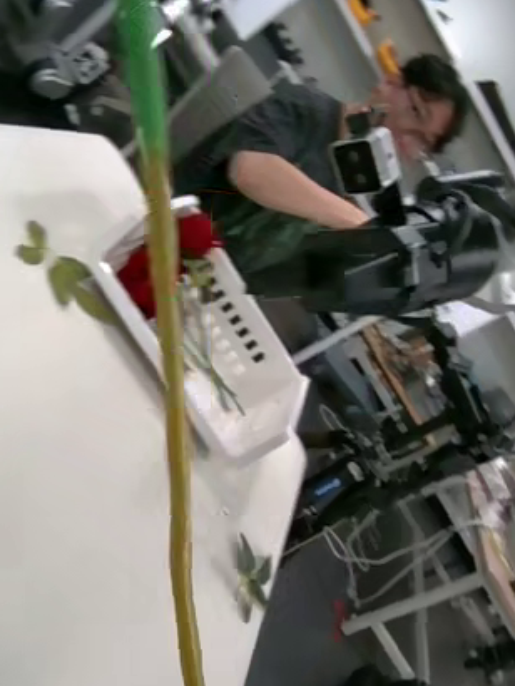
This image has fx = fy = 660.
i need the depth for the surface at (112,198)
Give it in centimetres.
110.2 cm
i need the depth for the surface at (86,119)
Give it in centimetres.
317.3 cm
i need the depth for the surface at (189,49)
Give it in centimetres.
311.7 cm
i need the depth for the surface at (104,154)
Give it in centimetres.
116.6 cm
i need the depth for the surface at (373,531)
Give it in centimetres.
388.3 cm
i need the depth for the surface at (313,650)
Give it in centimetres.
257.1 cm
